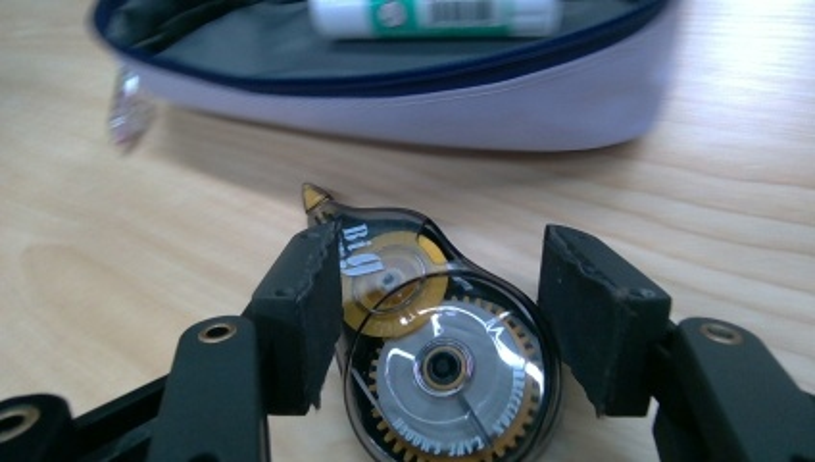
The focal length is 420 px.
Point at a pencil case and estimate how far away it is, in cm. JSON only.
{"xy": [562, 91], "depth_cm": 10.3}
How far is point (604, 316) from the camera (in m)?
0.070
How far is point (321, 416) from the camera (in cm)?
10.8
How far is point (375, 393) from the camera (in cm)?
8.7
